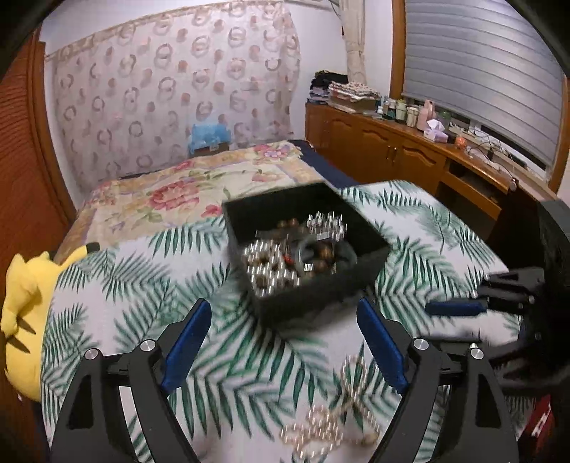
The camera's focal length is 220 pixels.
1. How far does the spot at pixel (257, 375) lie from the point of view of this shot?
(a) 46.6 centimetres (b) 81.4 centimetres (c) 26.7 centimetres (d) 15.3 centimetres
(d)
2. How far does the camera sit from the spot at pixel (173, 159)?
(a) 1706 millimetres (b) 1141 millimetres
(a)
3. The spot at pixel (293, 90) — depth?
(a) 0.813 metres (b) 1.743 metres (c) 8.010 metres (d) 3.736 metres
(b)
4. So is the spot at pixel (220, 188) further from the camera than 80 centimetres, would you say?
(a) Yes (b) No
(a)
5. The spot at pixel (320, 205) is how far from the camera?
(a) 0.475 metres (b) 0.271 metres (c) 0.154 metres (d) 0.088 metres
(b)
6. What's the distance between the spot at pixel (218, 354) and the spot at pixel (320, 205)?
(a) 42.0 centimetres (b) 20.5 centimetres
(b)
